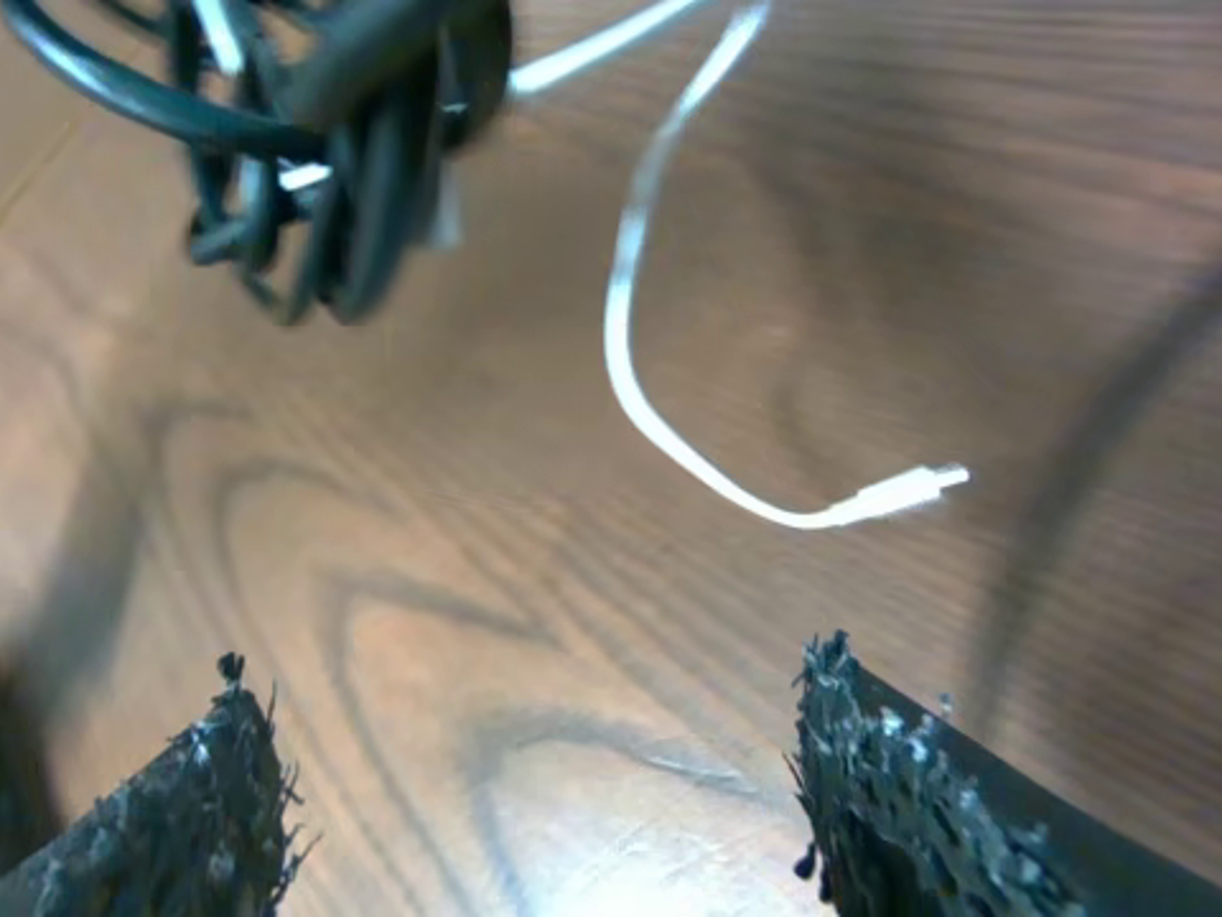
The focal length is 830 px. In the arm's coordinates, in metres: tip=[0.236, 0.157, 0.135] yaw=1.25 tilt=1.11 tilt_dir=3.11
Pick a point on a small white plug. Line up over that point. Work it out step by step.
Small white plug: at (925, 485)
Going straight down, the gripper lands at: (805, 897)
Gap right in the image ≈ 0.054 m
Gap up in the image ≈ 0.098 m
Image right, in the arm's axes = (cos(yaw), sin(yaw)) = (cos(1.25), sin(1.25)) = (0.315, 0.949)
Image up, in the arm's axes = (-sin(yaw), cos(yaw)) = (-0.949, 0.315)
Move = gap right × image right + gap up × image up = 0.054 × (0.315, 0.949) + 0.098 × (-0.949, 0.315) = (-0.076, 0.082) m
New position = tip + move = (0.236, 0.157) + (-0.076, 0.082) = (0.160, 0.239) m
Distance to move = √((-0.076)² + 0.082²) = 0.112 m
Lined up already (within 0.02 m)? 0.112 ≥ 0.02, so no
